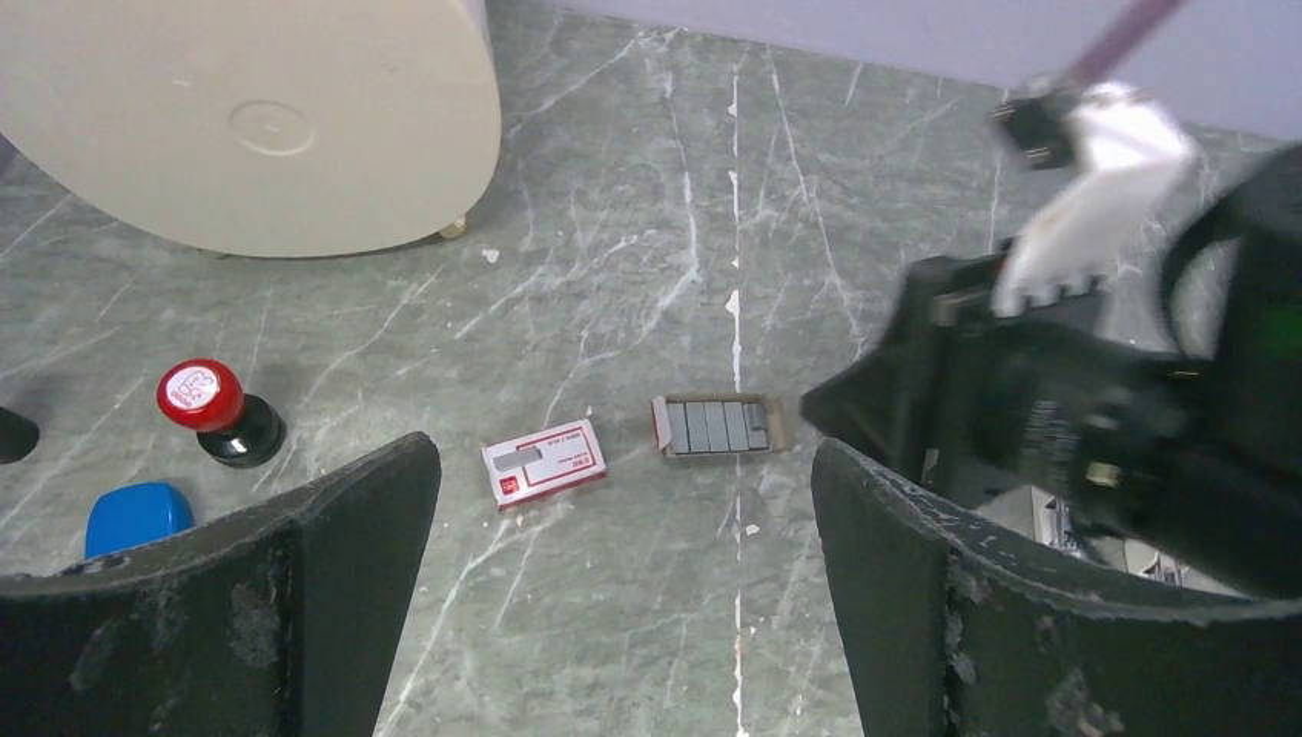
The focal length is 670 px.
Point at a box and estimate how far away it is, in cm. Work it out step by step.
Position in the image: (539, 464)
Edge pixels: (491, 479), (598, 446)
Size in pixels = sqrt((598 - 491)^2 + (479 - 446)^2) = 112 px
Actual size: about 6.7 cm
Distance from the camera = focal length * actual size / size in pixels = 670 * 6.7 / 112 = 40.1 cm
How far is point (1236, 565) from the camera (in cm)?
17.4
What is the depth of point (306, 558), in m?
0.092
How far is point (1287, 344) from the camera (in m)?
0.139
